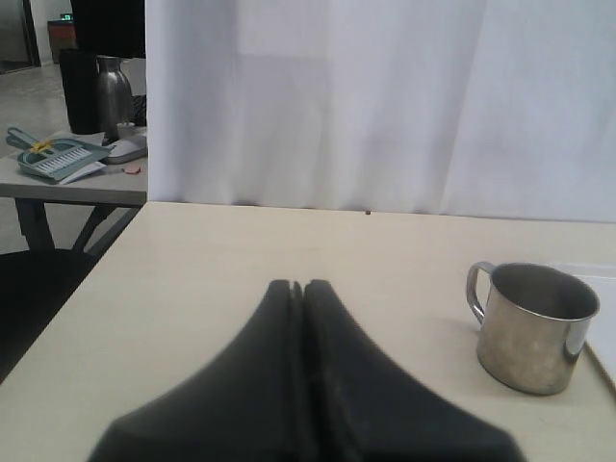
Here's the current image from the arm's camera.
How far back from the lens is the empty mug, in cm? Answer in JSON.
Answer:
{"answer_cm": 36.8}
